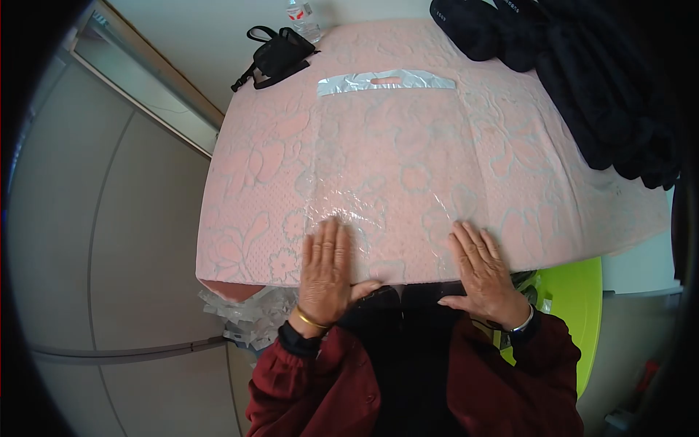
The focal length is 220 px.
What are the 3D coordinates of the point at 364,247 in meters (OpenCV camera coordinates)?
(0.026, 0.030, 0.350)

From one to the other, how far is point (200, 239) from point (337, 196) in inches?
12.94

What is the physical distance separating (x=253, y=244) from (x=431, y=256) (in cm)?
31.4

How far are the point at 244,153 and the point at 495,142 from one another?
530 millimetres

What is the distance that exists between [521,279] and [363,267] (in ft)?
2.826

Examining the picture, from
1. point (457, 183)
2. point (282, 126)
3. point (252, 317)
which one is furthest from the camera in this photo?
point (252, 317)

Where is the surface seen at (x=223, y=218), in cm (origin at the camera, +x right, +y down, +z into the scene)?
(-26.3, -2.1, 42.1)

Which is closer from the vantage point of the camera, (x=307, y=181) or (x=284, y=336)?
(x=284, y=336)

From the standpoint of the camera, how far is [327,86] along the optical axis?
0.429 m

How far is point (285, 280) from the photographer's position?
1.199ft

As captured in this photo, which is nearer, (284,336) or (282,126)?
(284,336)

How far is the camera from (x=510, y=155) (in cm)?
32.6

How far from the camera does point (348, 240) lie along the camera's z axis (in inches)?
13.73

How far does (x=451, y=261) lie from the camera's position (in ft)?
1.025

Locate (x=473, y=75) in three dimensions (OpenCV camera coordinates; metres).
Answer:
(0.300, -0.367, 0.377)

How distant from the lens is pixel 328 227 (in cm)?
35.6

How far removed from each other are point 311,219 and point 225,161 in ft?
0.928

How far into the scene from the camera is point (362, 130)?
397mm

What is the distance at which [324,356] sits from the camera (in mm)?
526

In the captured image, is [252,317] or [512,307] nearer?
[512,307]

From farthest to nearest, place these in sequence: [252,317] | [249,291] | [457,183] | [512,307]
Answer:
1. [252,317]
2. [249,291]
3. [457,183]
4. [512,307]

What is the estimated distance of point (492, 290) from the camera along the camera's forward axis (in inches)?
10.46

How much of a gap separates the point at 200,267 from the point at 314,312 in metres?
0.297
